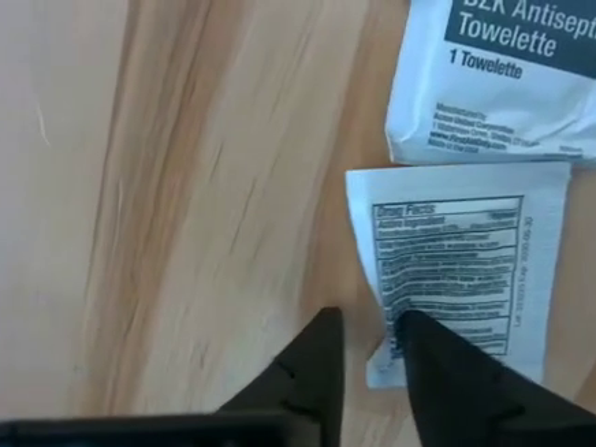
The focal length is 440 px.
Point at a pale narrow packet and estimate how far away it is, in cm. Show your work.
Pixel: (458, 224)
Endpoints: (366, 278), (553, 270)
Span in the image = sqrt((553 - 366)**2 + (278 - 270)**2) = 187 px
True span ~ 4.2 cm
Depth = focal length * true span / span in the image = 440 * 4.2 / 187 = 9.9 cm
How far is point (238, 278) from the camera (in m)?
0.096
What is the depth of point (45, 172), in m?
0.086
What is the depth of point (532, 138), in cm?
8.6
